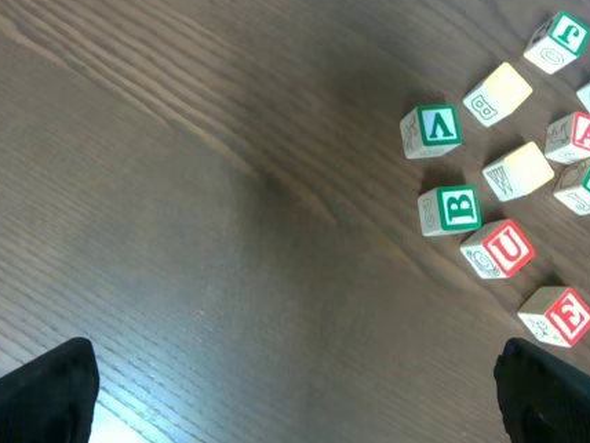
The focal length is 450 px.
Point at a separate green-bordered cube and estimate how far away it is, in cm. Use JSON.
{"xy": [450, 214], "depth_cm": 30.3}
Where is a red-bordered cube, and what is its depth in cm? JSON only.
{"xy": [499, 251], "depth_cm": 30.4}
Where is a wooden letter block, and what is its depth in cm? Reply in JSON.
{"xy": [557, 315], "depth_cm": 30.3}
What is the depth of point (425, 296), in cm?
32.2
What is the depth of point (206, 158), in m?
0.315
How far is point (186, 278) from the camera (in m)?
0.298
